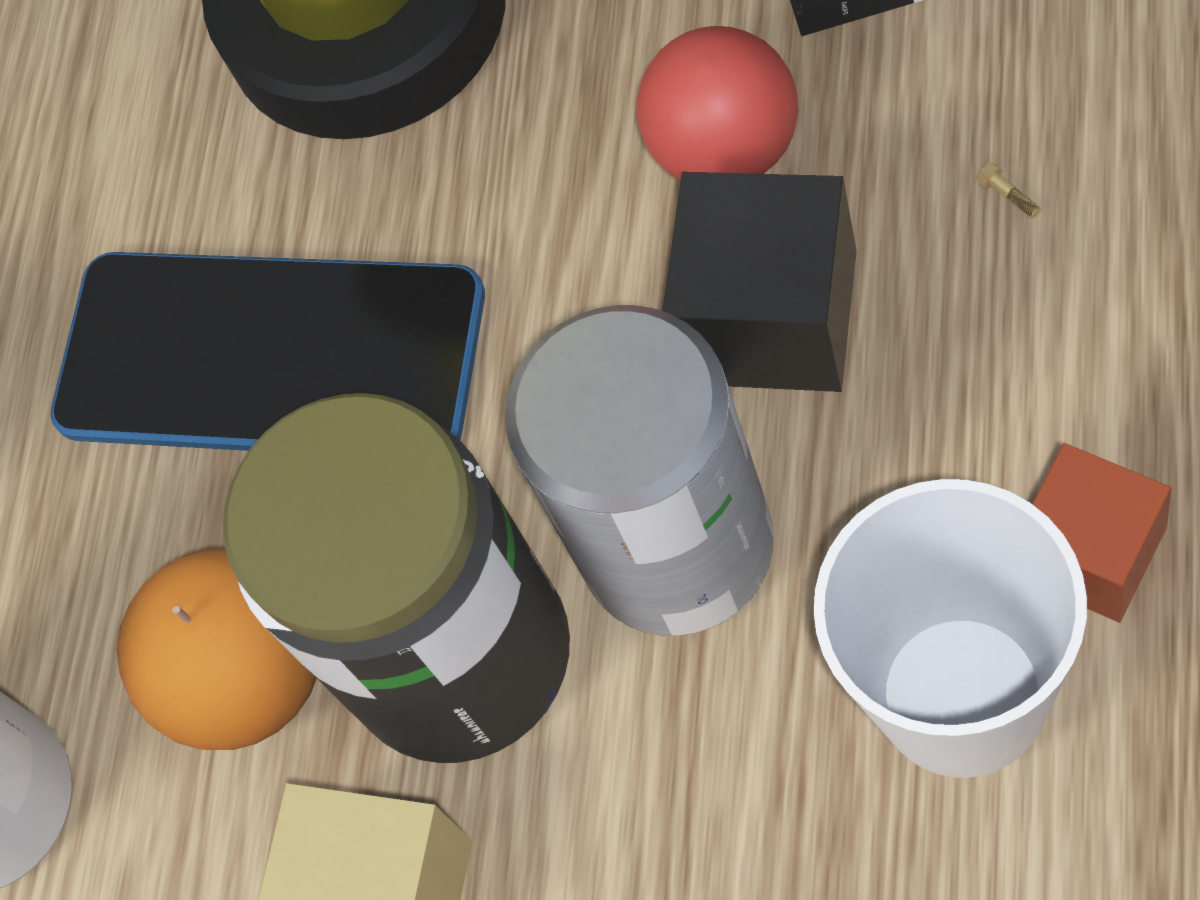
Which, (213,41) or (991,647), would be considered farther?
(213,41)

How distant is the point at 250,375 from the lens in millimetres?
819

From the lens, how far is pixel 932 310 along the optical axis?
78.8 cm

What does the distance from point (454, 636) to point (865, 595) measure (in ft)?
0.421

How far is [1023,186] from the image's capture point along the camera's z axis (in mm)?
800

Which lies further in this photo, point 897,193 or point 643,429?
point 897,193

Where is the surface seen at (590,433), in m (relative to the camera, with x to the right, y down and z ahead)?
(-0.003, -0.005, 0.659)

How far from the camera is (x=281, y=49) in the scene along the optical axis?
839mm

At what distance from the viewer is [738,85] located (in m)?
0.775

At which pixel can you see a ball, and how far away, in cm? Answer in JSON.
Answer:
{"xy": [717, 103], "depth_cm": 77.4}

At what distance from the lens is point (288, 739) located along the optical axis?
77.1cm

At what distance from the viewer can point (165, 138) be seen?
2.874ft

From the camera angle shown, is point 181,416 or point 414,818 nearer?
point 414,818

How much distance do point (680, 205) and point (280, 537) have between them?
0.195 metres

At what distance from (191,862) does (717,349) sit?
245 millimetres

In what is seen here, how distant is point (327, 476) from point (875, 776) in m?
0.207

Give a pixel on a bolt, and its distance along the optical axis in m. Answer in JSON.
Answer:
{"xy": [1007, 189], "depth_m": 0.794}

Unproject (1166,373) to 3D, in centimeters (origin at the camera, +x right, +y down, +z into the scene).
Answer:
(18.9, -2.6, 76.3)

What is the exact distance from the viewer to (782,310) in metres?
0.738
